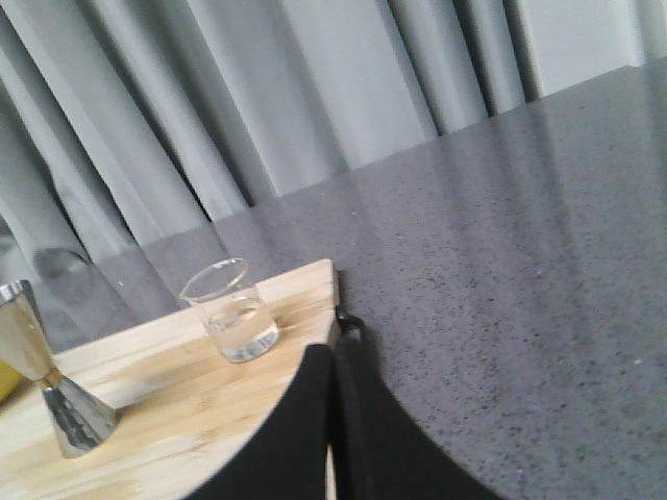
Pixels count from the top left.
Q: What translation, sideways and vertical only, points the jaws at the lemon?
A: left 11.0 in and down 7.9 in
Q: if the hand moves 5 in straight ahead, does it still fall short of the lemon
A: yes
